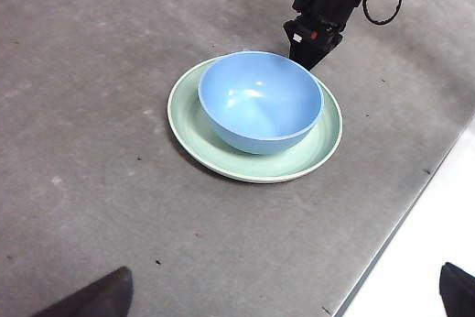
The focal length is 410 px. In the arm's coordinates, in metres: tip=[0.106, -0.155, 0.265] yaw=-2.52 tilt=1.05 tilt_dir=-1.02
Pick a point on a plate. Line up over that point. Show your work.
Plate: at (194, 135)
Going straight down, the gripper lands: below the image
Gap right in the image ≈ -0.078 m
Gap up in the image ≈ 0.276 m
Image right, in the arm's axes = (cos(yaw), sin(yaw)) = (cos(-2.52), sin(-2.52)) = (-0.813, -0.582)
Image up, in the arm's axes = (-sin(yaw), cos(yaw)) = (0.582, -0.813)
Move = gap right * image right + gap up * image up = -0.078 * (-0.813, -0.582) + 0.276 * (0.582, -0.813) = (0.224, -0.179) m
Target = tip + move = (0.106, -0.155) + (0.224, -0.179) = (0.330, -0.334) m
Distance to move = sqrt(0.224^2 + (-0.179)^2) = 0.287 m
Lined up to begin with (within 0.02 m)? 0.287 >= 0.02, so no
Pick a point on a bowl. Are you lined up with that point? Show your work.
Bowl: at (260, 97)
Going straight down, the gripper lands: below the image
Gap right in the image ≈ -0.007 m
Gap up in the image ≈ 0.341 m
Image right, in the arm's axes = (cos(yaw), sin(yaw)) = (cos(-2.52), sin(-2.52)) = (-0.813, -0.582)
Image up, in the arm's axes = (-sin(yaw), cos(yaw)) = (0.582, -0.813)
Move = gap right * image right + gap up * image up = -0.007 * (-0.813, -0.582) + 0.341 * (0.582, -0.813) = (0.204, -0.273) m
Target = tip + move = (0.106, -0.155) + (0.204, -0.273) = (0.310, -0.428) m
Distance to move = sqrt(0.204^2 + (-0.273)^2) = 0.341 m
Lined up (within 0.02 m)? 0.341 >= 0.02, so no
